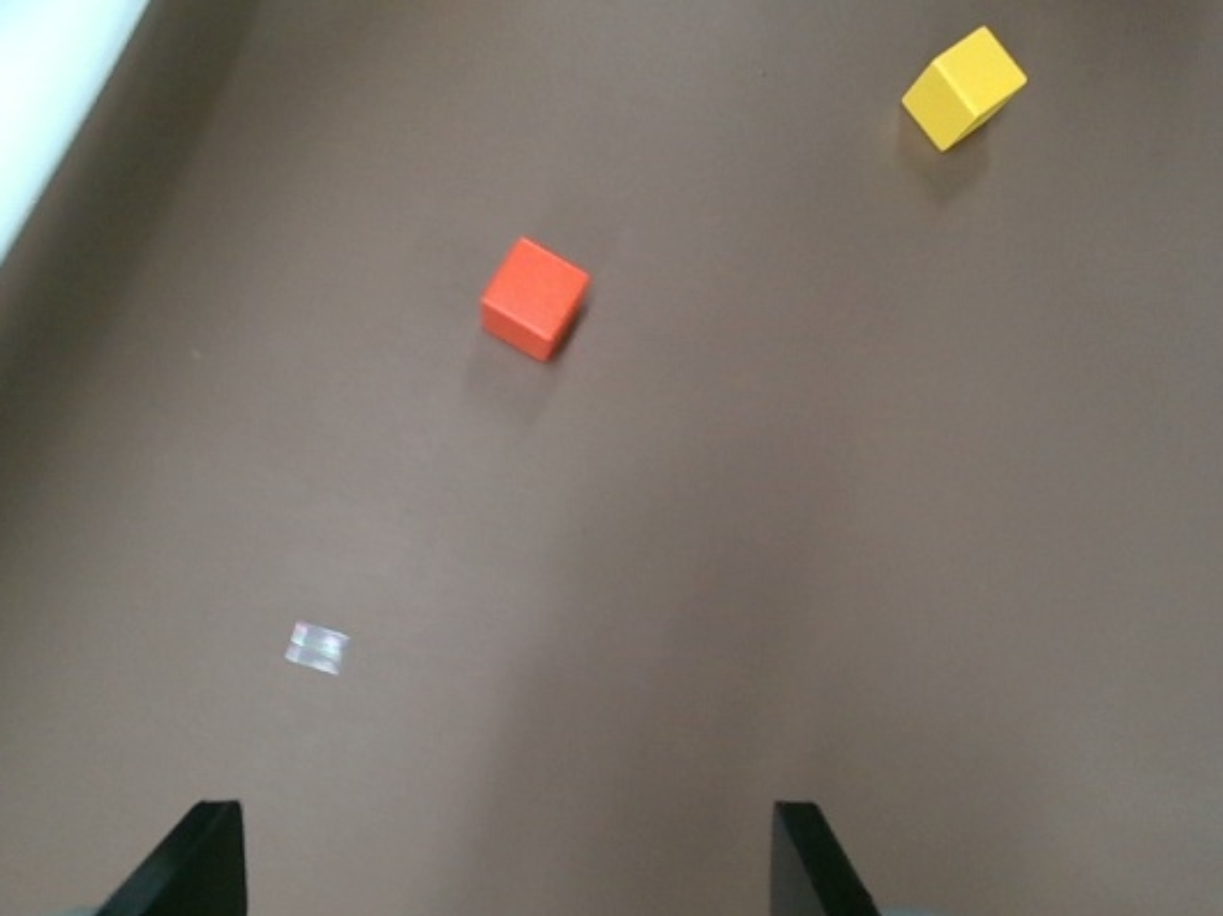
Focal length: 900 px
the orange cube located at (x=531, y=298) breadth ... 5.5cm
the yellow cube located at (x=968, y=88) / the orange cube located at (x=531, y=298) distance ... 32.9cm
